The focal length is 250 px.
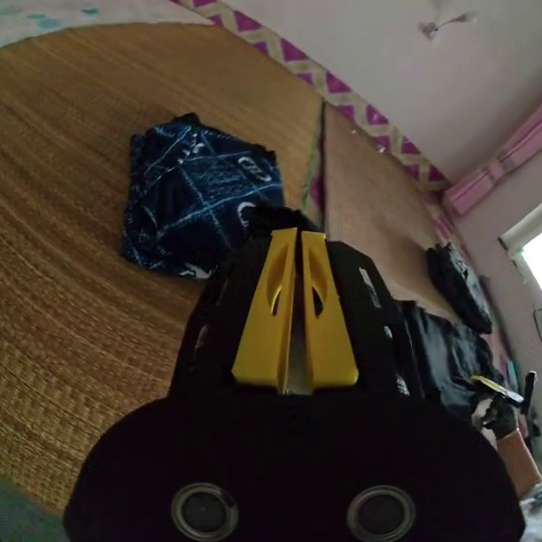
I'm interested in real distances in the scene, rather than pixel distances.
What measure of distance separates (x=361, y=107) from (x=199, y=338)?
2133 mm

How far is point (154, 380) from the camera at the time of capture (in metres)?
0.269

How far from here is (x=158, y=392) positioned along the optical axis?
263mm

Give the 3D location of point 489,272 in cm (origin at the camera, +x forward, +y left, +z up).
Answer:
(145.2, -164.3, -8.3)

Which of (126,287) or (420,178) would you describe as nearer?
(126,287)

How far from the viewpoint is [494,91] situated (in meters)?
1.156

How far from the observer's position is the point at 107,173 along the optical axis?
0.350 metres

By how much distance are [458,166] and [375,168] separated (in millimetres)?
1386

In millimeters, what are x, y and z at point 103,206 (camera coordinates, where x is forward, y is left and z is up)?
(326, 256, 85)

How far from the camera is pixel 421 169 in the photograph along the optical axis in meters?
1.917

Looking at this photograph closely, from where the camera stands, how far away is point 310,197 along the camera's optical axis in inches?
27.04

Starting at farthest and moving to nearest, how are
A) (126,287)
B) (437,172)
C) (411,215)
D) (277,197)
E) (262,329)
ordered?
(437,172) → (411,215) → (277,197) → (126,287) → (262,329)

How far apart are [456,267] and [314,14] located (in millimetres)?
1841

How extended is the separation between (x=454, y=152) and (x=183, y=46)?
2.301 meters

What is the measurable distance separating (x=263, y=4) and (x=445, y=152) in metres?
1.989

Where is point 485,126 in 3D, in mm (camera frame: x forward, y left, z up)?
(1416, -1891, 1211)

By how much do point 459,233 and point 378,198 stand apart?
1.397 metres

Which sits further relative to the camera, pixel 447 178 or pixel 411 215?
pixel 447 178

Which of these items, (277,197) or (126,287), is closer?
(126,287)

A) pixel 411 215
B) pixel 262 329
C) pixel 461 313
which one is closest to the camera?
pixel 262 329

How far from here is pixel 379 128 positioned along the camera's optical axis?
5.615 feet

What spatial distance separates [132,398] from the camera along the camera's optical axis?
24.4 centimetres

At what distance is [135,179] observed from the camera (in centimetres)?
35.5
